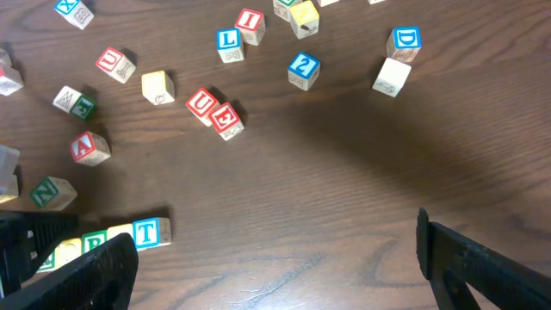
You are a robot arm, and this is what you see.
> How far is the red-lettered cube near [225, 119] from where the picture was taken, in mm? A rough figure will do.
roughly 330 mm
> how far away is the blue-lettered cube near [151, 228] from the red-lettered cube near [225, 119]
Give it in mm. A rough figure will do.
roughly 146 mm
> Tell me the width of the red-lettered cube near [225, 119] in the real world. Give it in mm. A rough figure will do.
roughly 30 mm
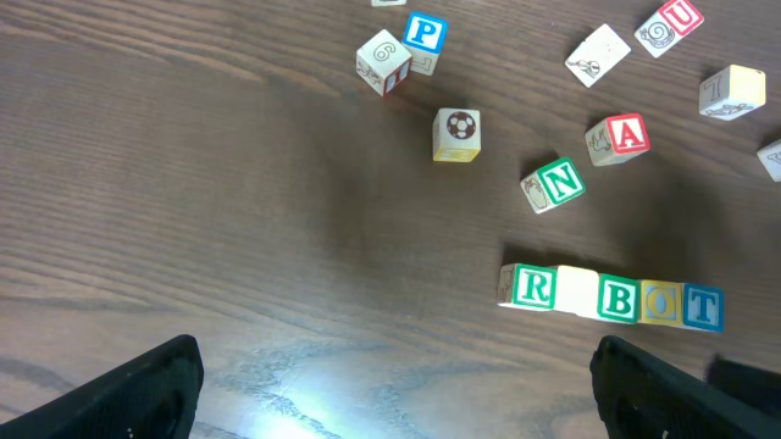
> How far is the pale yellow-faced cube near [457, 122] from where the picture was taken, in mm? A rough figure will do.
roughly 283 mm
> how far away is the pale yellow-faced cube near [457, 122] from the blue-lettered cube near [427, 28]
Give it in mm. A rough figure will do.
roughly 77 mm
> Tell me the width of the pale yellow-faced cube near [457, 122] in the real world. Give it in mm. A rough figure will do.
roughly 33 mm
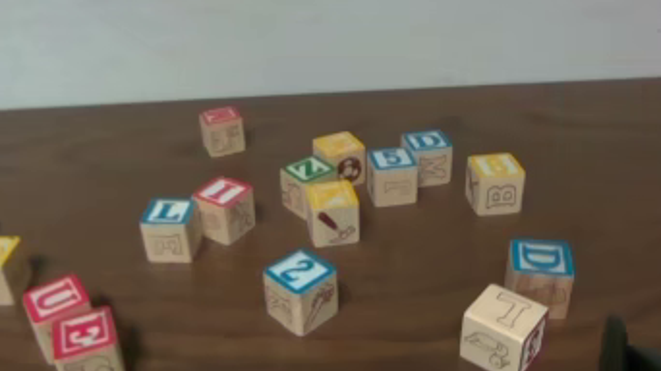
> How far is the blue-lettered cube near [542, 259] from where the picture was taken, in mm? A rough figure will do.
roughly 332 mm
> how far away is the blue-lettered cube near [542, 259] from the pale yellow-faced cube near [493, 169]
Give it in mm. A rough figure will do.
roughly 104 mm
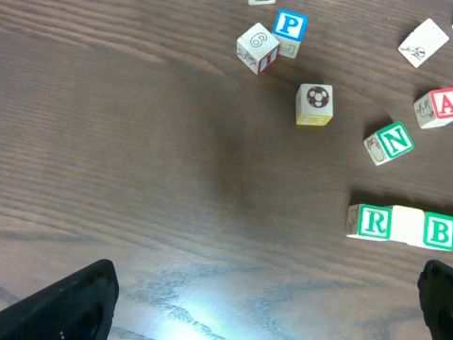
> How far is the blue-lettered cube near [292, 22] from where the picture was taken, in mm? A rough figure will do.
roughly 296 mm
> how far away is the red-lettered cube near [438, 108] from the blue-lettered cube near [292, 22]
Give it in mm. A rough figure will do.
roughly 163 mm
